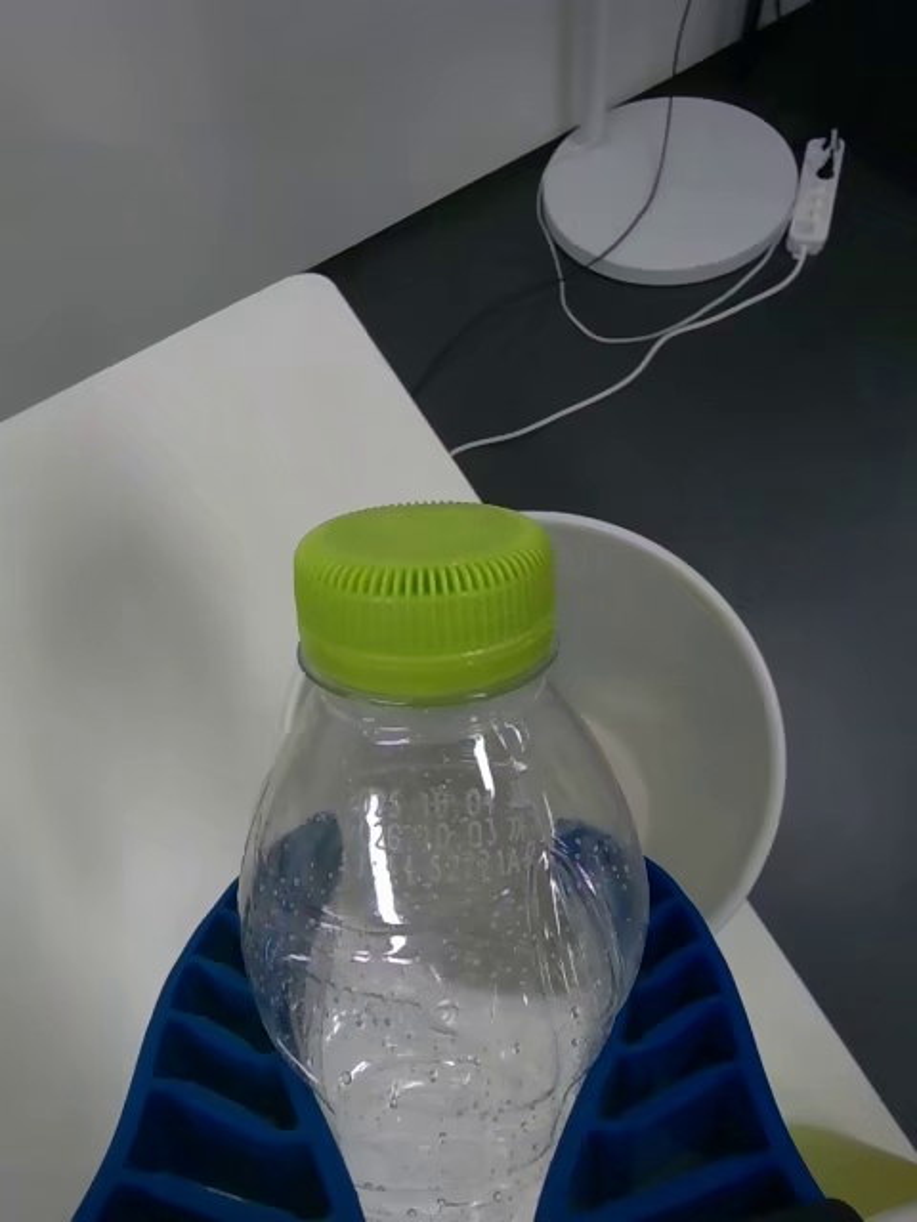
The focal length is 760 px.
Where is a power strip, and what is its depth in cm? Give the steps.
Location: (820, 168)
Edge pixels: (797, 193), (836, 201)
Size in the image = √((836 - 797)² + (201 - 193)²) = 40 px
True size ≈ 8.4 cm
Depth = focal length · true size / size in the image = 760 · 8.4 / 40 = 159.6 cm
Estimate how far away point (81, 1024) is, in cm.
50.1
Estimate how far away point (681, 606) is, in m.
0.341
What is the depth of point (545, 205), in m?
1.723
